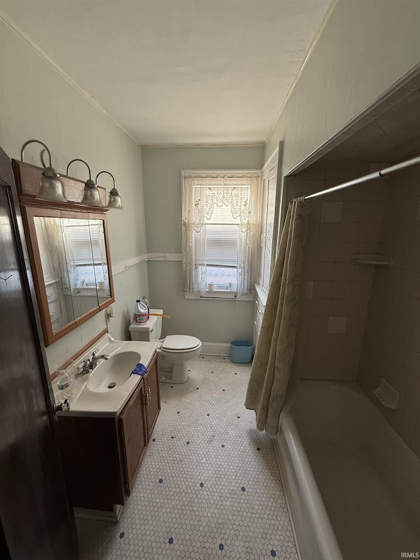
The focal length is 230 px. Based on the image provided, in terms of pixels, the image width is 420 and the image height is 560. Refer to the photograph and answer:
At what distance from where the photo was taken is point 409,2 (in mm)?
496

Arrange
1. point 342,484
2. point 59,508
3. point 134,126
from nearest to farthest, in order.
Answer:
1. point 59,508
2. point 342,484
3. point 134,126

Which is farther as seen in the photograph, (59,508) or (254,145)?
(254,145)

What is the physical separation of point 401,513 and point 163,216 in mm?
2962

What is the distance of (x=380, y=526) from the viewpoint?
1188 mm

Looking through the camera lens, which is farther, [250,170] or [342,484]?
[250,170]

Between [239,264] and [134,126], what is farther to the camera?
[239,264]

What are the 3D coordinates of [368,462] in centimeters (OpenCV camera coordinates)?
(105, 121, 150)

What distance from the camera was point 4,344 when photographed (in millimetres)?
666

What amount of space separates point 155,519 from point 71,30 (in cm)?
258

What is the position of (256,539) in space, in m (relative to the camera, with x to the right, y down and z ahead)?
(0.26, 1.43, 1.24)

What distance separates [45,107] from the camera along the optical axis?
1.21 metres

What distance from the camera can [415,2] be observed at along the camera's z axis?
0.48 m

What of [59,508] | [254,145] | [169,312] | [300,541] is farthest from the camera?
[169,312]

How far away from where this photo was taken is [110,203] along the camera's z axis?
163 centimetres

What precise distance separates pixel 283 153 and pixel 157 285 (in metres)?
2.00

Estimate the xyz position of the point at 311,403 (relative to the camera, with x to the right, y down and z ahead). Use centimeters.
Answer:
(77, 94, 172)

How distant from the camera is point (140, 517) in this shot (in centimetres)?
133

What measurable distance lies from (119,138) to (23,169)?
1.27 metres

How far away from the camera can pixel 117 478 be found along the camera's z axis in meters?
1.25

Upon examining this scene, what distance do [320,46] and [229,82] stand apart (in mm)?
592

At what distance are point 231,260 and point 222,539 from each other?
224 cm

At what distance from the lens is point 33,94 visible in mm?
1135
